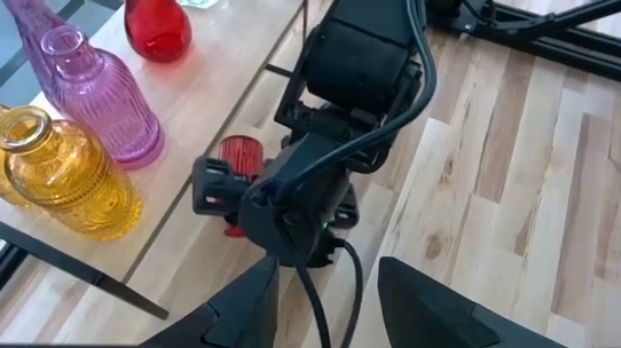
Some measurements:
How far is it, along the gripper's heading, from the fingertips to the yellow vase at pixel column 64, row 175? That'd be 14.1 cm.
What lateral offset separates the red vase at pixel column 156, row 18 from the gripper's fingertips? It's 15.8 cm to the left.
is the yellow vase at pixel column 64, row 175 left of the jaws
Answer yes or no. Yes.
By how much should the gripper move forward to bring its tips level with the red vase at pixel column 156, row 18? It's 32.1 cm.
